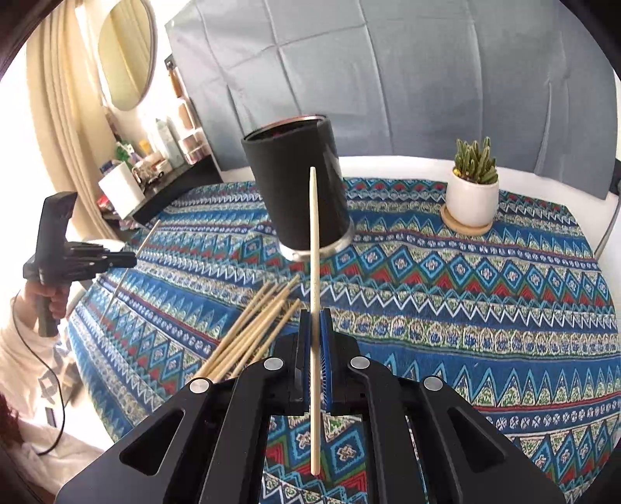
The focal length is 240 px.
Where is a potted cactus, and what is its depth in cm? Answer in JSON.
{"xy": [473, 184], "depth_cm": 22.7}
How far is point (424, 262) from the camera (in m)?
0.262
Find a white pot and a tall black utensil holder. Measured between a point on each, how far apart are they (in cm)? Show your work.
White pot: at (473, 203), depth ≈ 24.3 cm
Tall black utensil holder: at (281, 151), depth ≈ 22.2 cm
Difference in the image plane ≈ 23.6 cm
Depth difference = 24.3 - 22.2 = 2.1 cm
Distance = sqrt(difference in the image plane^2 + depth difference^2) = sqrt(23.6^2 + 2.1^2) = 23.7 cm
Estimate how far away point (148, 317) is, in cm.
30.8
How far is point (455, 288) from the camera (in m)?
0.225
